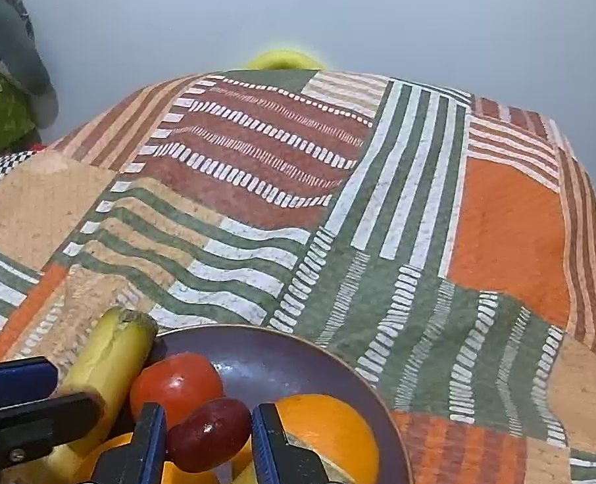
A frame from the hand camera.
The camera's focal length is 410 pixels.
Operator: Would you say the point at 191,162 sits under 80 centimetres away from the camera? Yes or no?
Robot: yes
Operator: Farther one, the point at 212,2 or the point at 115,383? Use a full sentence.
Robot: Measured from the camera, the farther of the point at 212,2 and the point at 115,383 is the point at 212,2.
Operator: How far is it from the point at 120,238 over to the point at 191,162? Use a full sentence.
Robot: The segment joining the point at 120,238 and the point at 191,162 has a length of 10 centimetres.
Operator: What distance is the point at 513,347 from the camera at? Use a full sentence.
Robot: The camera is separated from the point at 513,347 by 26 centimetres.
Operator: What's the camera depth reading for the point at 130,41? Use a full sentence.
Robot: The distance between the lens and the point at 130,41 is 112 centimetres.
Operator: Taking depth into account, what's the distance between the point at 298,302 and the point at 115,383? Use a full sentence.
Robot: Measured in 3D, the distance from the point at 298,302 to the point at 115,383 is 14 centimetres.
